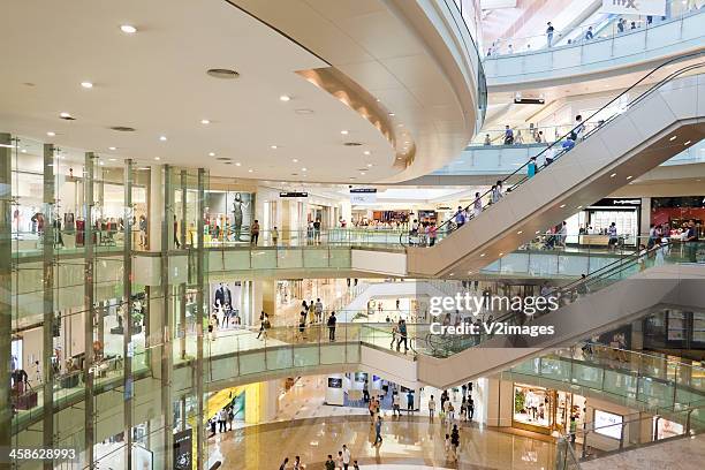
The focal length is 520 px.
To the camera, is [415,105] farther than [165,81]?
Yes

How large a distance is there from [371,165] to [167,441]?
9740 millimetres

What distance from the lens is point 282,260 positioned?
20031 millimetres

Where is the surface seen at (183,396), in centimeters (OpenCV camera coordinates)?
(-508, 487, 1566)

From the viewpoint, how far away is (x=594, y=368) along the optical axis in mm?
16047

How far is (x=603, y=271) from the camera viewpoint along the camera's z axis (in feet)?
45.9

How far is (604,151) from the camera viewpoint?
11.1 meters

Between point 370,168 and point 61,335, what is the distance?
361 inches

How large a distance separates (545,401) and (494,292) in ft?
23.5

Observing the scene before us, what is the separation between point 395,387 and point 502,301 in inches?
363

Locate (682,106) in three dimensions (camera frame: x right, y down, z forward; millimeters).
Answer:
(6373, -2480, 10055)

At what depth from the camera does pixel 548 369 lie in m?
17.1

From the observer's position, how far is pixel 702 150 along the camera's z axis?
1288 centimetres

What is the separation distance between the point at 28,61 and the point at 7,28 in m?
1.02

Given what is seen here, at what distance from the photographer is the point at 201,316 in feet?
54.0

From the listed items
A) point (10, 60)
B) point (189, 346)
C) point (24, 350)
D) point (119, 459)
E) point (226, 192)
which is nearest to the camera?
point (10, 60)

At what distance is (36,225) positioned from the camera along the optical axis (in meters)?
10.5

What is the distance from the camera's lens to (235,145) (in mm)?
10766

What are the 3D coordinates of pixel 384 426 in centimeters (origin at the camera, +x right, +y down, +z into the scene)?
(135, 818, 2222)

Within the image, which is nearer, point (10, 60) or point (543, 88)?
point (10, 60)

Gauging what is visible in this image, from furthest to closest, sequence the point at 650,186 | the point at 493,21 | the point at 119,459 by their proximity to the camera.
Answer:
the point at 493,21 > the point at 650,186 > the point at 119,459

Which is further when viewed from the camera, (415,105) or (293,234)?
(293,234)

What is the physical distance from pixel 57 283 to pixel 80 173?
2.62 metres
